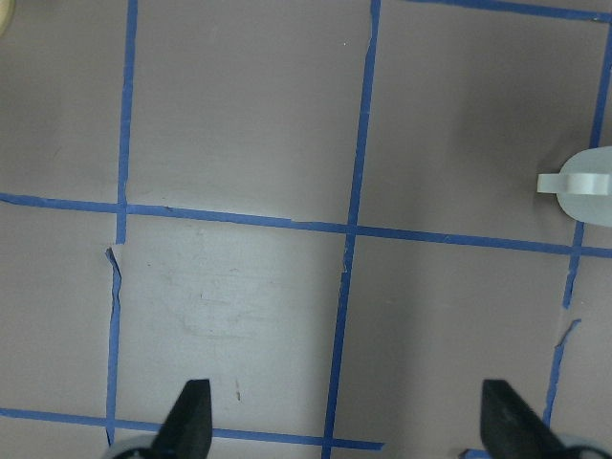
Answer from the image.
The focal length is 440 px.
The distance from the camera to the mug at (588, 182) is 37 cm.
The z-distance from the camera to point (594, 243) is 46 cm.
Measured in 3D, the distance from the mug at (588, 182) to point (530, 382) is 23 cm.
The depth at point (219, 208) is 46 cm.
Point (371, 63) lies at roughly 44 cm from the camera.
Point (530, 382) appears at a camera distance of 48 cm.
By my estimate, point (244, 211) is 46 cm from the camera.
